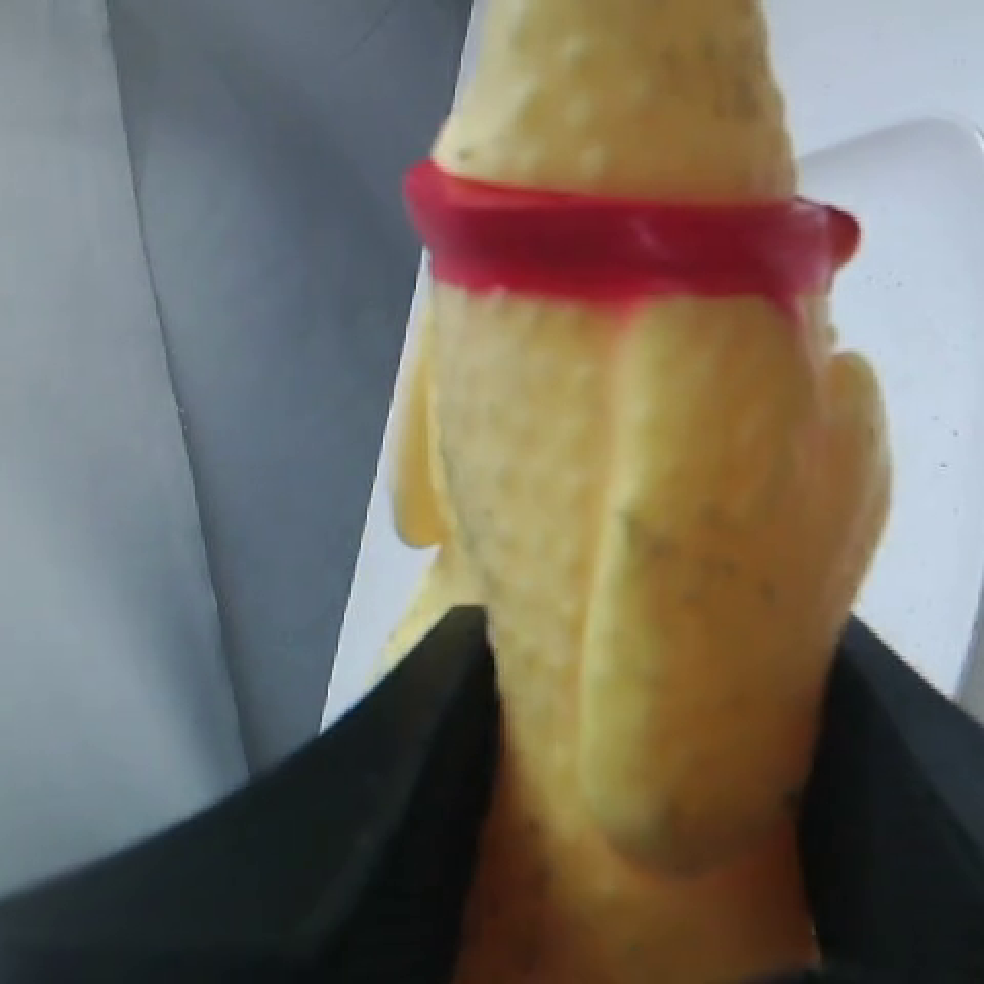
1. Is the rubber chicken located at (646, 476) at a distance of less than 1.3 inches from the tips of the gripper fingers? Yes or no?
No.
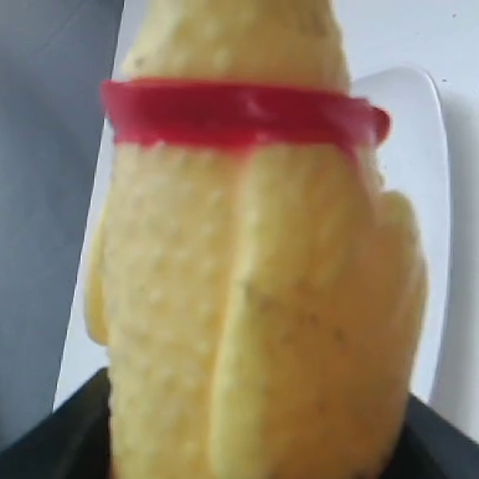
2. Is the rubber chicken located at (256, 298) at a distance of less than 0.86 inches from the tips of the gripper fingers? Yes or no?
No.
